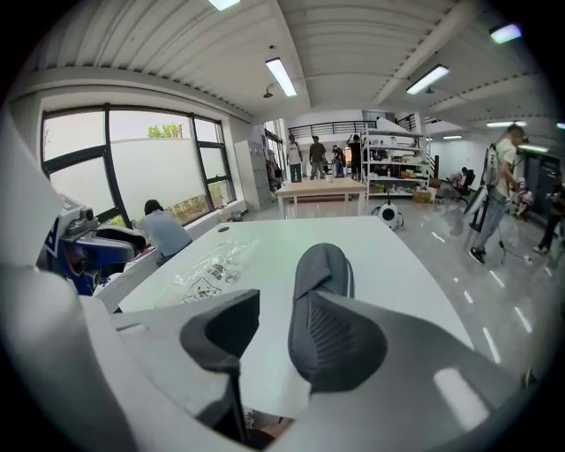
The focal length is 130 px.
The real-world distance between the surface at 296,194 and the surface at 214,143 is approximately 2.76 meters.
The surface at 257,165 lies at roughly 3.31 meters from the camera.
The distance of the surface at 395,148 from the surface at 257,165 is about 3.80 meters.
